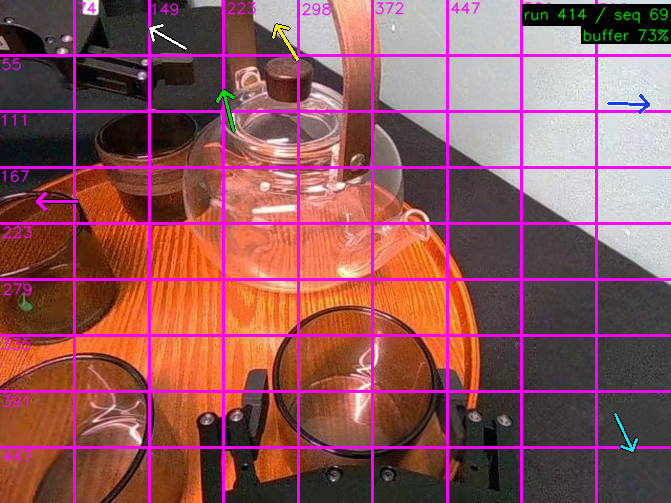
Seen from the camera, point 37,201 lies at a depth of 24.0 centimeters.
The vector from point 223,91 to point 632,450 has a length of 49.2 centimeters.
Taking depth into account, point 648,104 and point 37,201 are 39.0 centimeters apart.
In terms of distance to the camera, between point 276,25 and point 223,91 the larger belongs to point 276,25.
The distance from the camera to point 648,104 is 27.1 centimeters.
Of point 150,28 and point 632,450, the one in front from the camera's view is point 632,450.
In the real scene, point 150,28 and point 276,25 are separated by 19.2 centimeters, point to point.
